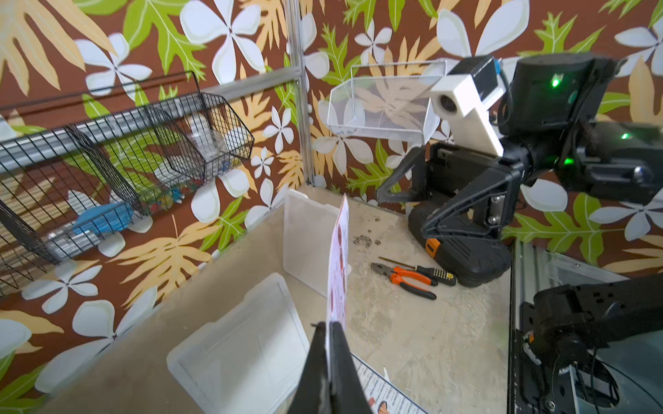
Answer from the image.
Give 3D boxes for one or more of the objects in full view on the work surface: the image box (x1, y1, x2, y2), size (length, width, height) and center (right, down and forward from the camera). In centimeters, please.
1. orange-handled pliers: [371, 263, 436, 300], [15.6, 5.0, 1.9], [17.4, 17.1, 58.4] cm

